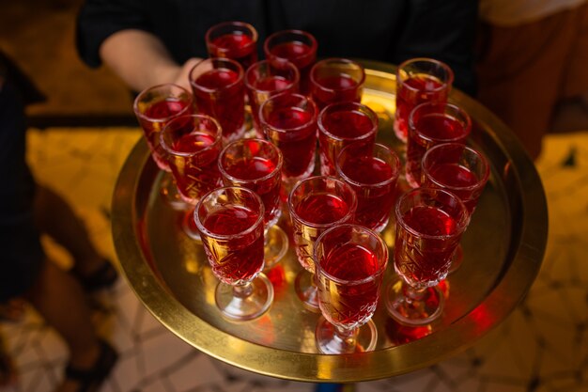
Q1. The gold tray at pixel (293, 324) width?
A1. 14.7 in

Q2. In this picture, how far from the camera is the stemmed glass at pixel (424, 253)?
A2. 27.0 in

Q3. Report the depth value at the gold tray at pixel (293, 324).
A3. 29.0 in

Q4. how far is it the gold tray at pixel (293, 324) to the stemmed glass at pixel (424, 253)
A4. 5.3 in

